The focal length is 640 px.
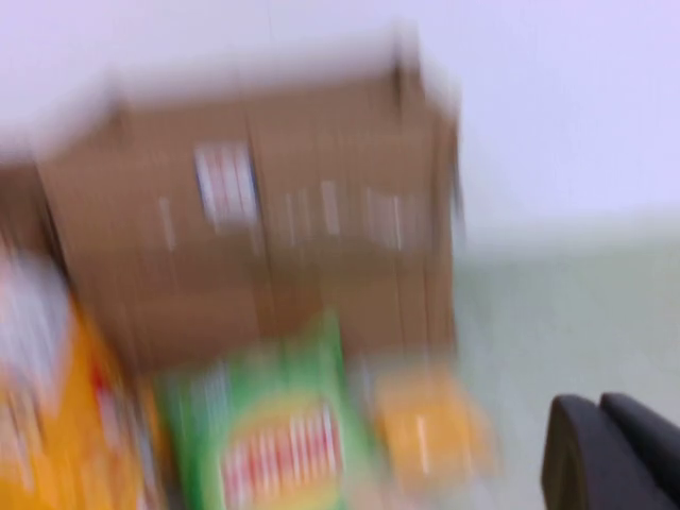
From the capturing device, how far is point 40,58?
0.617 m

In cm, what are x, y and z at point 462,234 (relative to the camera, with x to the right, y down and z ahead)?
(13.5, -3.8, 69.7)

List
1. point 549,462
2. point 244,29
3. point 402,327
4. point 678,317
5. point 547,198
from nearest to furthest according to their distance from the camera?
point 549,462
point 402,327
point 678,317
point 244,29
point 547,198

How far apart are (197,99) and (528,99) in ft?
1.058

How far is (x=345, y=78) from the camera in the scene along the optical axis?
0.624 m

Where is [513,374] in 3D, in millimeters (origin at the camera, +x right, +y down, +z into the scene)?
(136, 81, 501)

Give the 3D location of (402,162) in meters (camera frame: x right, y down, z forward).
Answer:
(0.041, -0.068, 0.407)

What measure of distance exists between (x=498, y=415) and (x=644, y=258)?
289 mm

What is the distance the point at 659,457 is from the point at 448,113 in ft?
1.156

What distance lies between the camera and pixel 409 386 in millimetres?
476

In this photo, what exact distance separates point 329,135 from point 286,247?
0.084 m

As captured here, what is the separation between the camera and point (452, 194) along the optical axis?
423 mm

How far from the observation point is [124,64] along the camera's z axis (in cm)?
62.0

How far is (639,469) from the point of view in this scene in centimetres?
8.9

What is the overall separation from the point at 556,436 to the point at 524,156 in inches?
23.24

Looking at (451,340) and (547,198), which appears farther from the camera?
(547,198)

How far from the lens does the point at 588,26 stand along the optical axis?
607 millimetres

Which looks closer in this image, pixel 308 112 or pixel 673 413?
pixel 673 413

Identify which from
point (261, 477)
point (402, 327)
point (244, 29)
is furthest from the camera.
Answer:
point (244, 29)

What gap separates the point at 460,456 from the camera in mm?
400

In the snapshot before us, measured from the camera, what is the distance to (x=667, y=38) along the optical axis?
0.615 m

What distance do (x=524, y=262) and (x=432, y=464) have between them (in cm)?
32.6

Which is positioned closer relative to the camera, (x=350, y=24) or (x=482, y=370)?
(x=482, y=370)
